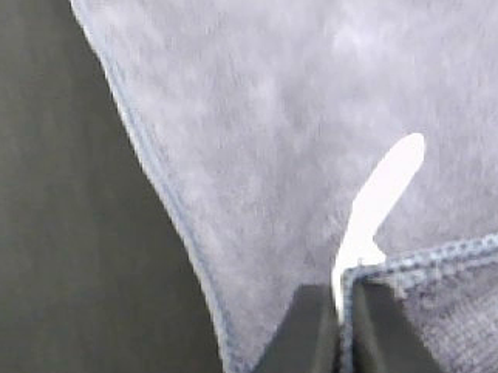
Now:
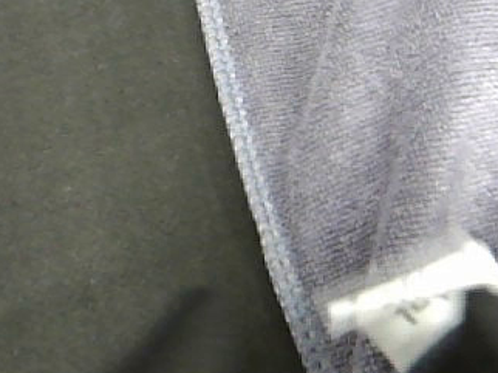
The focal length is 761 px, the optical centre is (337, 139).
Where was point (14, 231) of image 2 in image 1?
out of view
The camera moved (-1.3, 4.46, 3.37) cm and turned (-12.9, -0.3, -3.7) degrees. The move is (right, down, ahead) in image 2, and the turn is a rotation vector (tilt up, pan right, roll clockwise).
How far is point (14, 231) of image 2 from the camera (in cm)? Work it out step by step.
In image 1: out of view, so can't triangulate
Depth ≈ 17.8 cm
